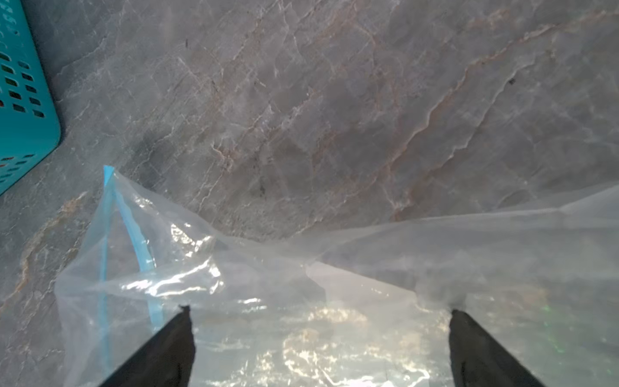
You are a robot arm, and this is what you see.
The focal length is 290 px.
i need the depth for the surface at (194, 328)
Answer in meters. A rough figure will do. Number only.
0.21

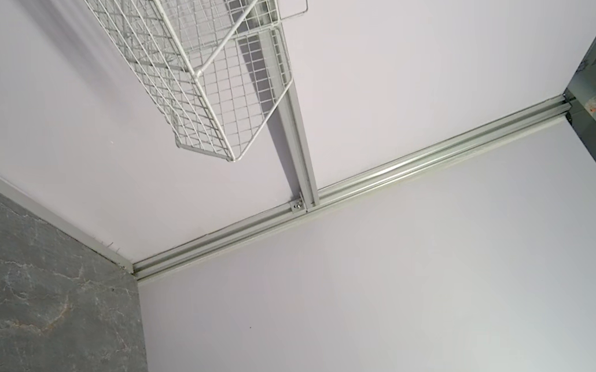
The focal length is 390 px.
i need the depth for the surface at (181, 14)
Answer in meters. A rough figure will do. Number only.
0.42

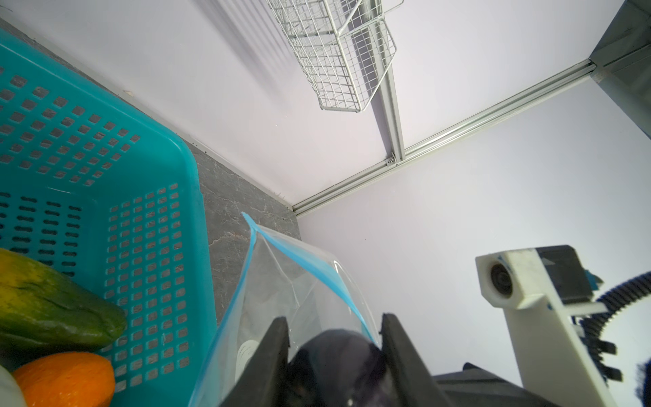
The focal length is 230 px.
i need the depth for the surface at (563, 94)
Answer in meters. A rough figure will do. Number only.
0.65

